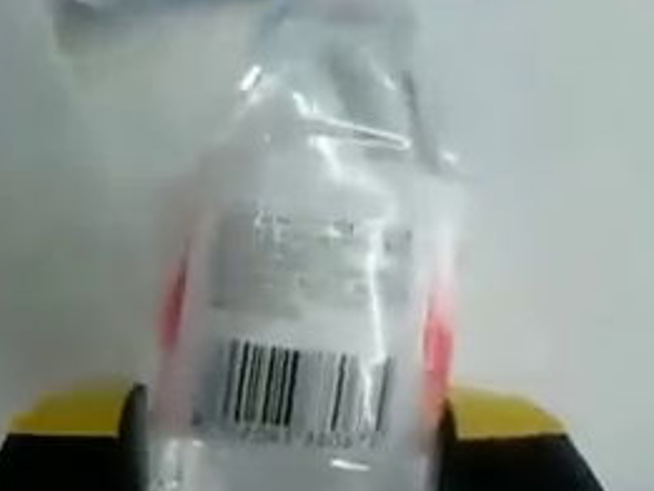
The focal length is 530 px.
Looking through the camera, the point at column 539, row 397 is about 14.1 centimeters away.
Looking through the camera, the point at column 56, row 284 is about 12.4 centimeters away.
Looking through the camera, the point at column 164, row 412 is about 8.3 centimeters away.
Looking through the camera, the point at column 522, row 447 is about 8.7 centimeters away.
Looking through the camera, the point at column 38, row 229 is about 12.4 centimeters away.
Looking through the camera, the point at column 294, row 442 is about 7.8 centimeters away.
